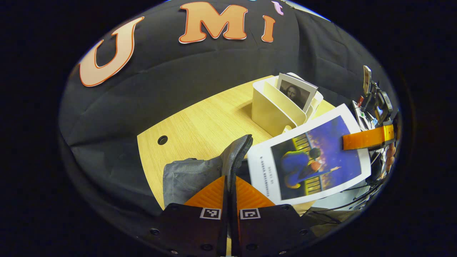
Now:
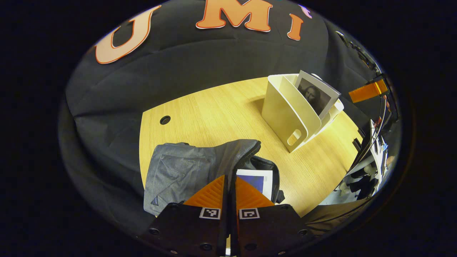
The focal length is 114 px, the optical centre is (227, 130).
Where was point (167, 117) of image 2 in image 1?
[164, 137]
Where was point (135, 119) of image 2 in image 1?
[131, 143]
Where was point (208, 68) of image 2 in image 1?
[193, 83]
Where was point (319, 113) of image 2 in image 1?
[302, 108]
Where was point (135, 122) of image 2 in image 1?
[132, 146]
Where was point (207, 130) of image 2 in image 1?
[207, 142]
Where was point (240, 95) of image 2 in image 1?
[228, 105]
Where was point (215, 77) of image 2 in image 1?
[201, 91]
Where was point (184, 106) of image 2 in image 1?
[178, 123]
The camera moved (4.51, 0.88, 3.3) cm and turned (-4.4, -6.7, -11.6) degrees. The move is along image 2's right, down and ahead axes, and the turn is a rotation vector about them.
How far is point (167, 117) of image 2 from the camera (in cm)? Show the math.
In image 1: (164, 137)
Lens distortion: too large to triangulate
Estimated depth ≈ 48.4 cm
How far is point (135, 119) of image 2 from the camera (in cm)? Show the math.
In image 1: (131, 143)
Lens distortion: too large to triangulate
Estimated depth ≈ 52.4 cm
